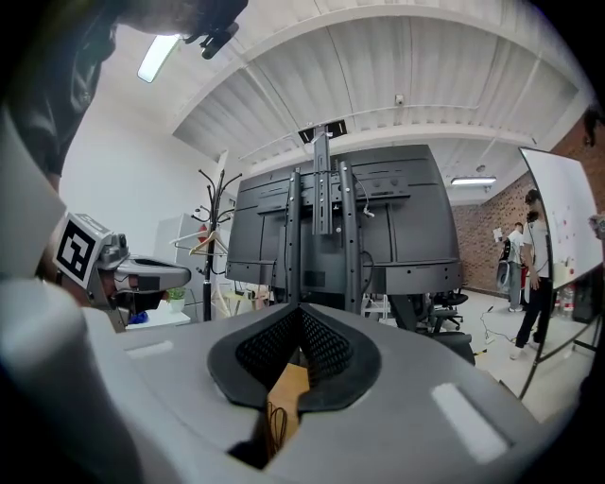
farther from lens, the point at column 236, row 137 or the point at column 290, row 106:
point at column 236, row 137
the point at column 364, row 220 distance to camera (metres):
0.55
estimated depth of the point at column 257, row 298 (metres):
1.50
